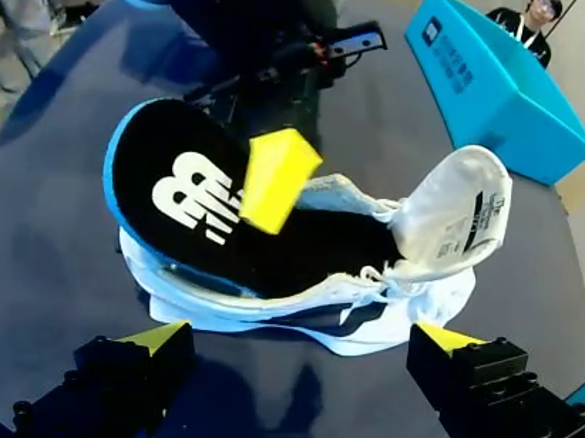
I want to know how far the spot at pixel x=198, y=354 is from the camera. ~8 inches
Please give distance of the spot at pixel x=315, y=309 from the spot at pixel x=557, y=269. ~18 inches
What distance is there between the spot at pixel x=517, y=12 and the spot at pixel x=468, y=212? ~73 inches
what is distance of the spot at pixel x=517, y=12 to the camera ~40 inches
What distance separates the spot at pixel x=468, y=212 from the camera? ~6 inches
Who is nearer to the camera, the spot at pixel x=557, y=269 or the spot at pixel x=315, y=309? the spot at pixel x=315, y=309
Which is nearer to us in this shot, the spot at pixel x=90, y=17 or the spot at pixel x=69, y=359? the spot at pixel x=69, y=359
